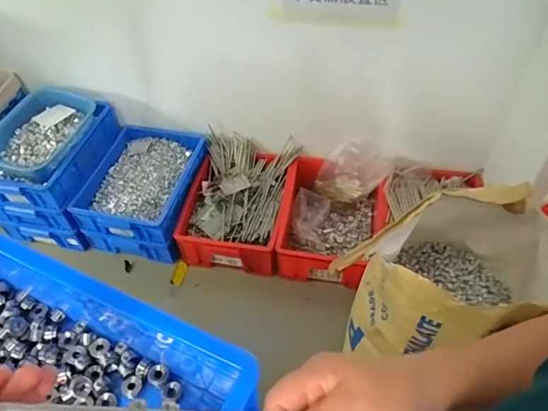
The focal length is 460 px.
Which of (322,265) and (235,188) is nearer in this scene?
(322,265)

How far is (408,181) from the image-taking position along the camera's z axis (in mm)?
1470

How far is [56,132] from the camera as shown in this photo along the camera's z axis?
152.6cm

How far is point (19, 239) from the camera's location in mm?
1623

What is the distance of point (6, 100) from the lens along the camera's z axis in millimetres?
1570

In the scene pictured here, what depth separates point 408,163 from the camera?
152.7 cm

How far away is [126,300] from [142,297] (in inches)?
43.24

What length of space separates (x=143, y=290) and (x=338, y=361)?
122.7cm

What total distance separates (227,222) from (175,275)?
0.234m

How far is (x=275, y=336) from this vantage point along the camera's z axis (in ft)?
4.408

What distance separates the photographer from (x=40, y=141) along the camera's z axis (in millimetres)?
1503

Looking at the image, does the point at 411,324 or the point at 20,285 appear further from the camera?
the point at 411,324

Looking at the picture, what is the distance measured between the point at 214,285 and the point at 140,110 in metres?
0.712

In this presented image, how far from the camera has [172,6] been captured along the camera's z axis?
4.957 feet

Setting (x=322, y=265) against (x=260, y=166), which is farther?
(x=260, y=166)

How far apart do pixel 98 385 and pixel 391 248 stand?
511mm

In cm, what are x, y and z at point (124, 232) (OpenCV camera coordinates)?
(-46.9, 8.5, 142.7)

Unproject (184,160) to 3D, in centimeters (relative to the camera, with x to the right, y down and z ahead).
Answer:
(-32.2, -16.2, 163.6)

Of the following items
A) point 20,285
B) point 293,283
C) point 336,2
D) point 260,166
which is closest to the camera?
point 20,285

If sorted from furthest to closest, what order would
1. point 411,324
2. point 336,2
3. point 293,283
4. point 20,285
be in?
point 293,283 → point 336,2 → point 411,324 → point 20,285

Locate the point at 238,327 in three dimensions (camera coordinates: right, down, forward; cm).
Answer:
(-10.4, 35.9, 134.8)

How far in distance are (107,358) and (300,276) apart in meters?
0.993

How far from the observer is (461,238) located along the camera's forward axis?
3.398ft
